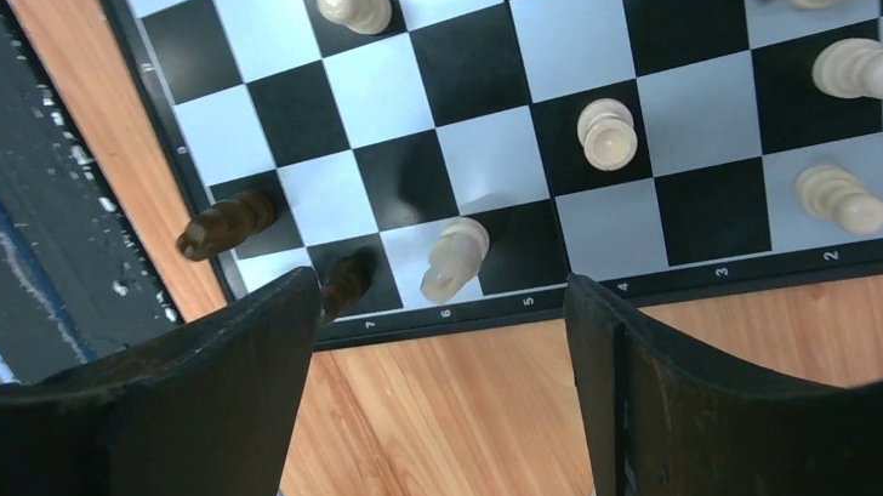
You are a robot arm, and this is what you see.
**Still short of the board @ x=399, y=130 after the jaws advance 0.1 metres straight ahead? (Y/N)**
N.

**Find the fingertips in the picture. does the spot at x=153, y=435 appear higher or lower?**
Lower.

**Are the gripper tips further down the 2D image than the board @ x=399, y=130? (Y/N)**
Y.

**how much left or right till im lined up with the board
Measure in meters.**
left by 0.015

